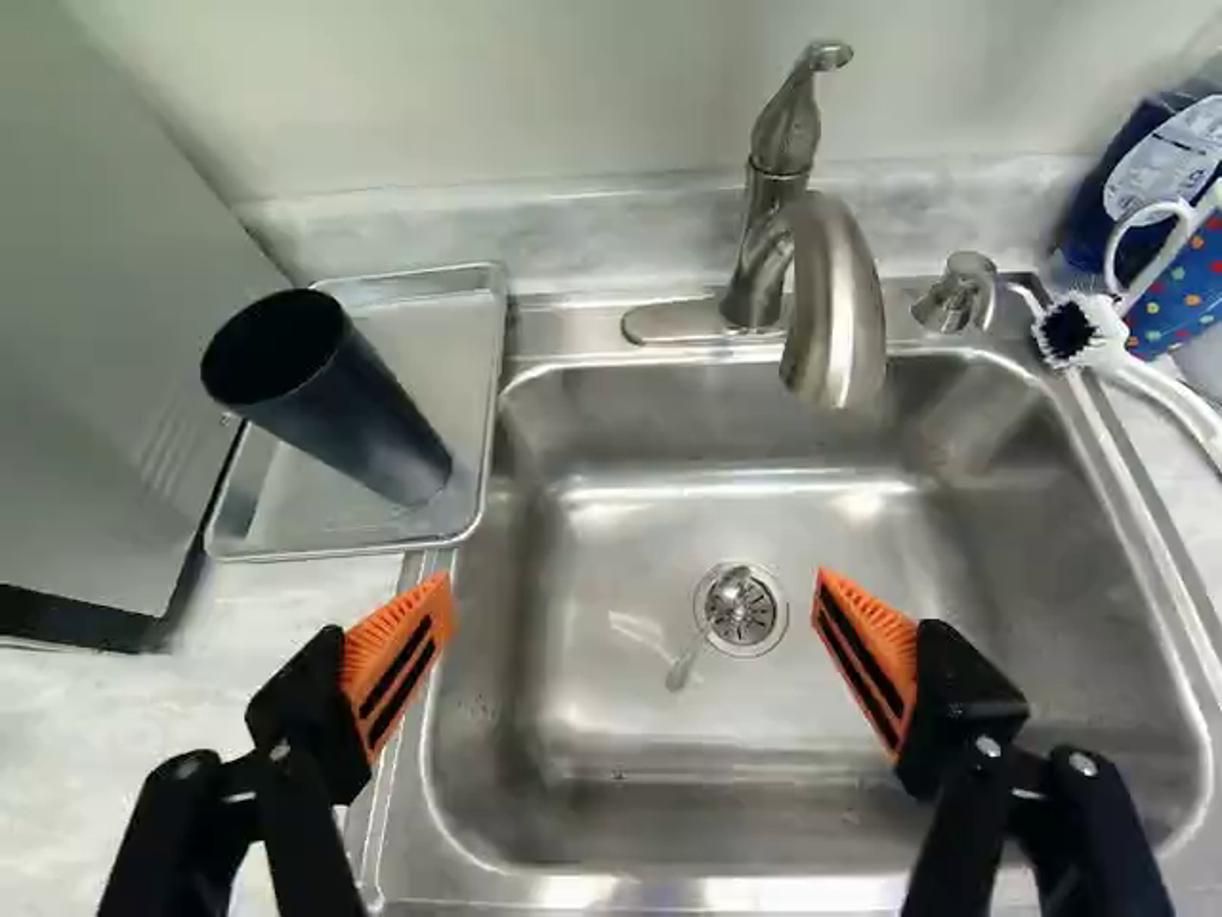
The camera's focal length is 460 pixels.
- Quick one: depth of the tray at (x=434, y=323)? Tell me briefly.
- Estimated at 50.1 cm.
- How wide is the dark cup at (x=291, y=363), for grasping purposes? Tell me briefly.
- Around 8.2 cm across.
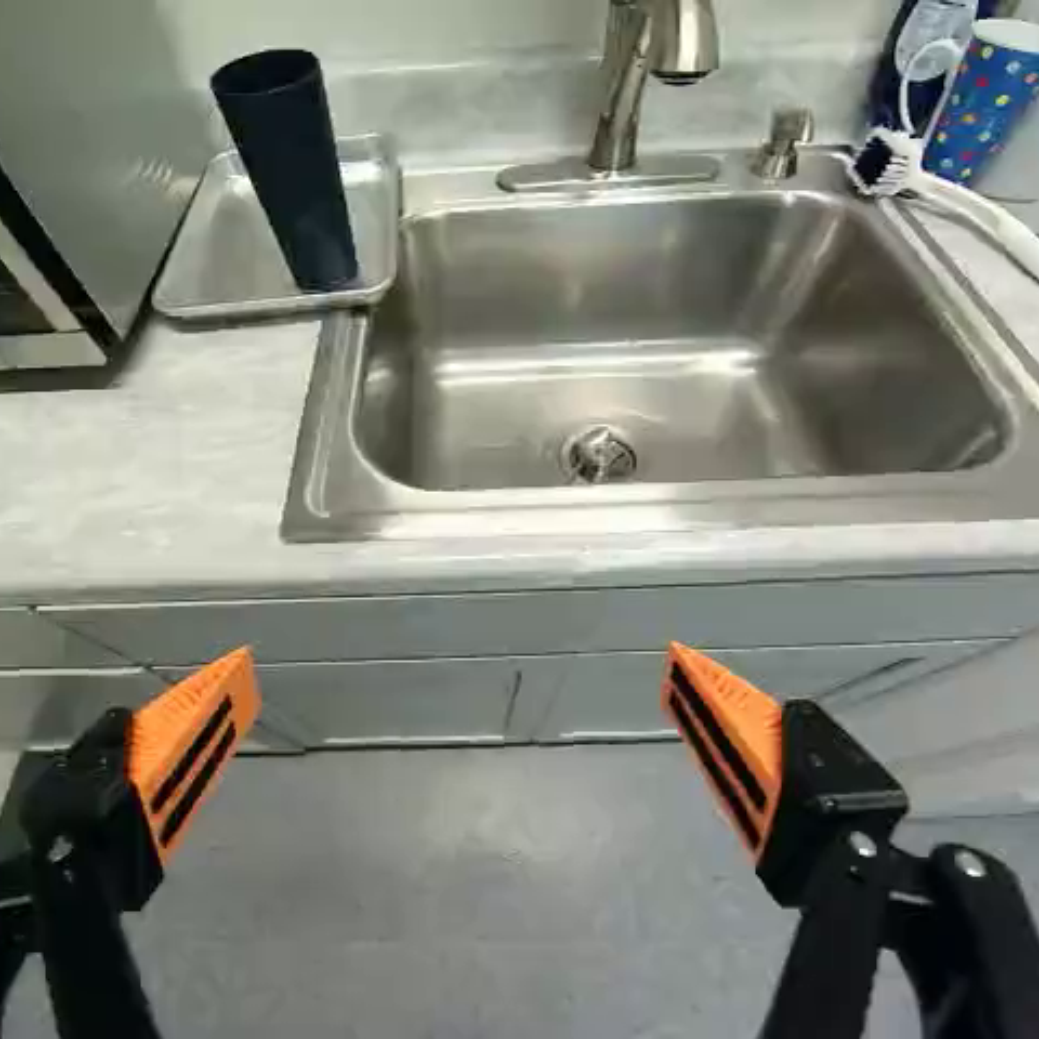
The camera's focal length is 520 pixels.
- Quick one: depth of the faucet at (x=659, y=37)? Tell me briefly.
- Estimated at 35.8 cm.
